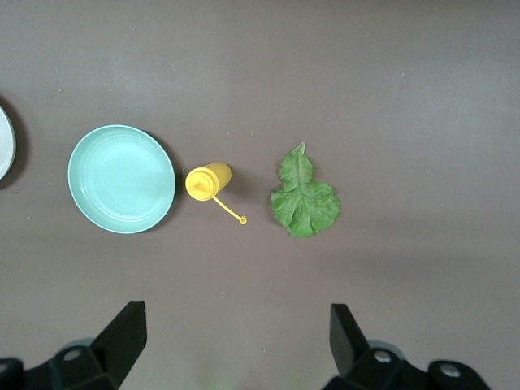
- In which horizontal direction in the image should the gripper be moved to increase its clearance from the yellow squeeze bottle?
- Right.
- Tell me the move, in the camera's own directions (left/right, up/down, forward/back), that brings the leaf at pixel x=305, y=206 to where the yellow squeeze bottle at pixel x=208, y=179 is. (Unit: cm)
- 15 cm left / 4 cm up / 14 cm back.
